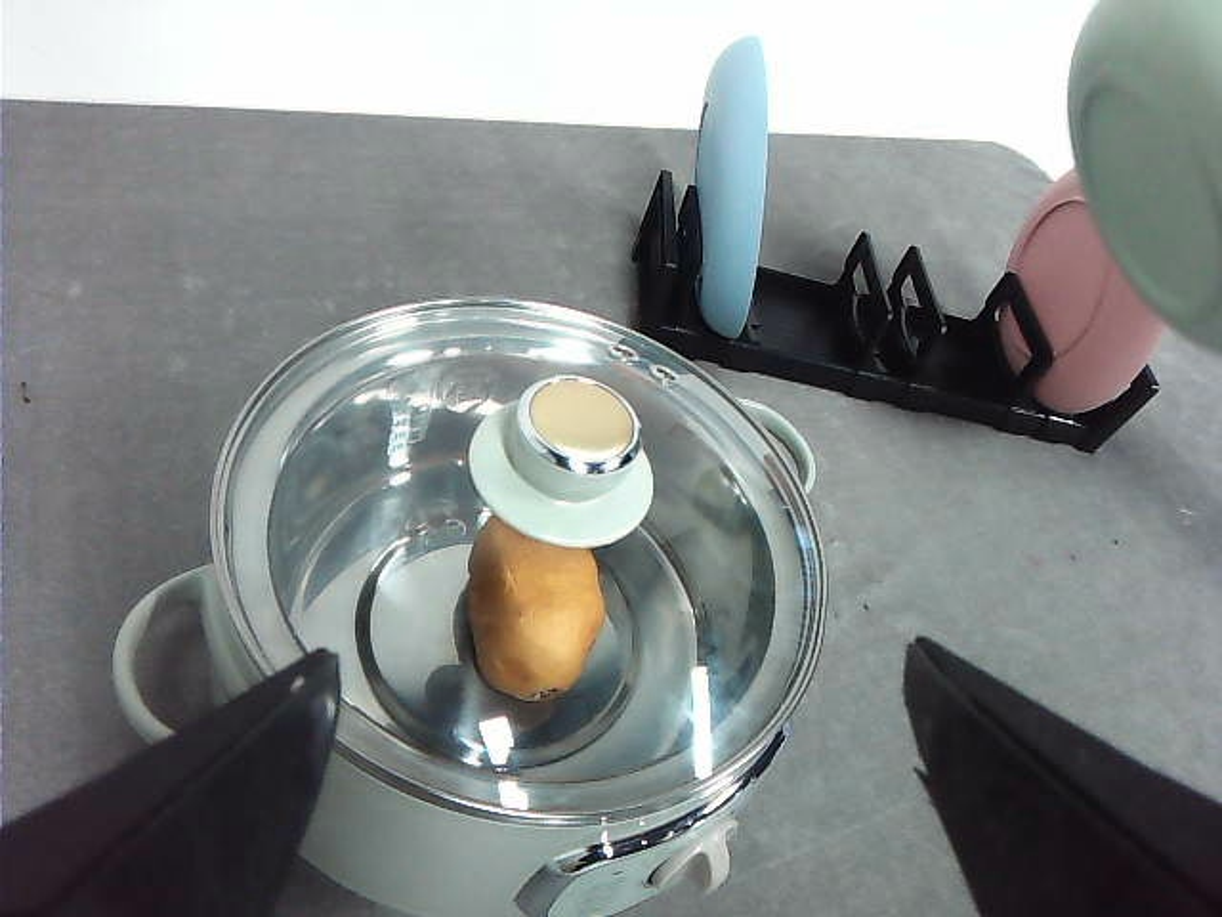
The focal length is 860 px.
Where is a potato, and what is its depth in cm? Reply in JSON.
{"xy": [537, 612], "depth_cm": 36.5}
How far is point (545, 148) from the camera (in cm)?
79.7
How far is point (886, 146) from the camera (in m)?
1.017
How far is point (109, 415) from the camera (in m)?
0.485
